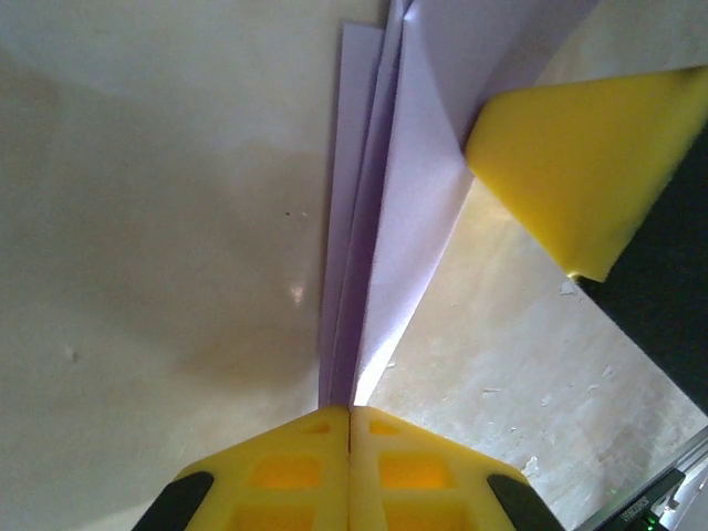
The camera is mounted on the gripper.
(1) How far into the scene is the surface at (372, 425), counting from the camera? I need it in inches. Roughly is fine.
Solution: 3 in
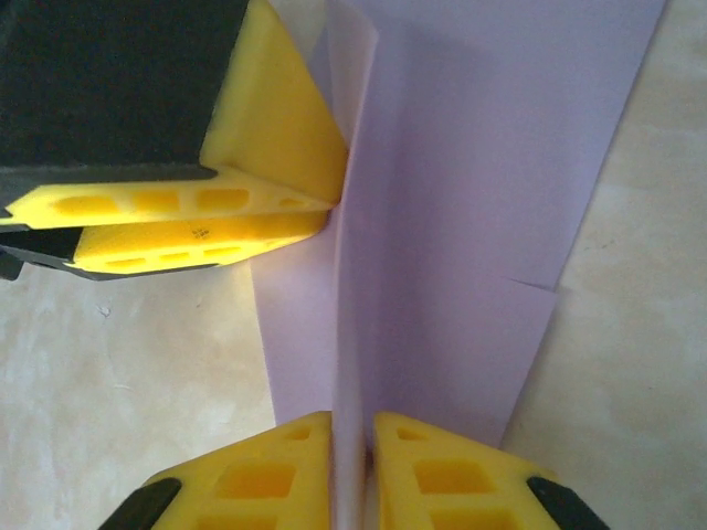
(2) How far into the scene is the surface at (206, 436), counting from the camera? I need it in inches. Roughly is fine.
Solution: 5 in
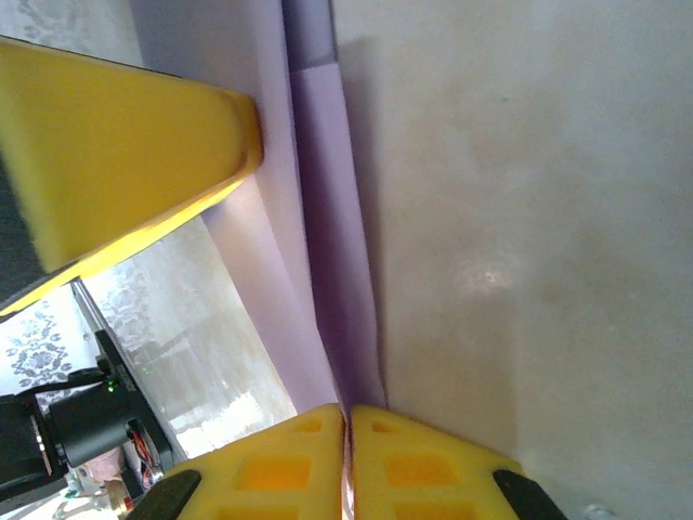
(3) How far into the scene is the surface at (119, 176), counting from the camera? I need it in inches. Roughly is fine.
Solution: 3 in
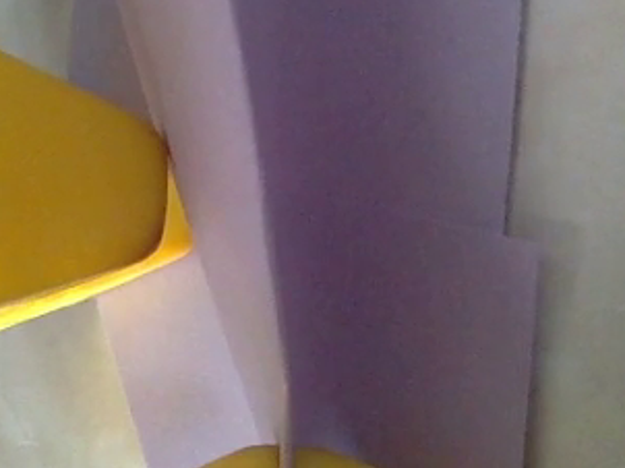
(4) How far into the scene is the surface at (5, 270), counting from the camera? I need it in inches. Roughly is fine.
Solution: 3 in
